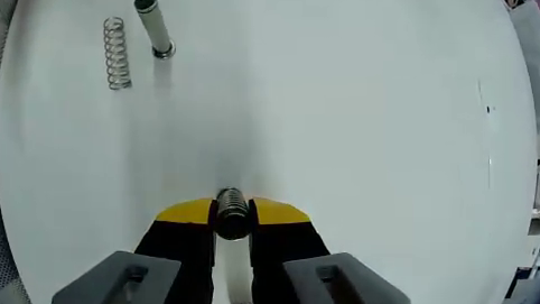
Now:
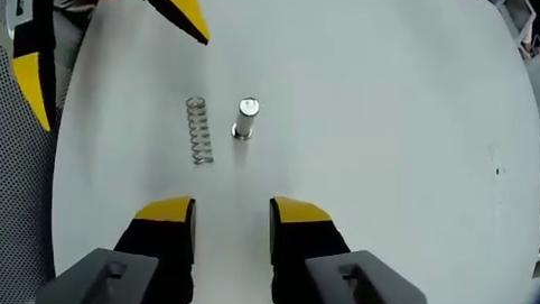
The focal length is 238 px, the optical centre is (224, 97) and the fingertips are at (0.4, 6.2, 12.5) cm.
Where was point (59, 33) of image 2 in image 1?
out of view
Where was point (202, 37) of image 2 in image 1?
out of view
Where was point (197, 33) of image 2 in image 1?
out of view
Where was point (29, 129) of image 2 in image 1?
out of view
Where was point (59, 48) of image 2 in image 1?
out of view
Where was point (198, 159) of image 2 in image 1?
[116, 84]
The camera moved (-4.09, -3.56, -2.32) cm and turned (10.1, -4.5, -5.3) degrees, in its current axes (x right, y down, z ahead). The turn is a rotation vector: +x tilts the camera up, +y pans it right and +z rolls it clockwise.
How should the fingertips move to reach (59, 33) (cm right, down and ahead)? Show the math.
In image 1: out of view, so can't triangulate
Estimated depth ~ 20.7 cm
Right of the camera ~ -17.9 cm
Down from the camera ~ -7.0 cm
Offset = (right, down, depth) - fingertips = (-17.9, -7.0, 20.7) - (0.4, 6.2, 12.5) = (-18.3, -13.2, 8.2) cm
Between the fingers? no
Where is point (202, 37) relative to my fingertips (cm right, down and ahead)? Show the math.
In image 1: out of view, so can't triangulate
Estimated depth ~ 14.4 cm
Right of the camera = (x - centre x) * depth / focal length = (202 - 224) * 14.4 / 238 = -1.3 cm
Down from the camera = (y - centre y) * depth / focal length = (37 - 97) * 14.4 / 238 = -3.6 cm
Offset = (right, down, depth) - fingertips = (-1.3, -3.6, 14.4) - (0.4, 6.2, 12.5) = (-1.7, -9.8, 1.9) cm
Between the fingers? no
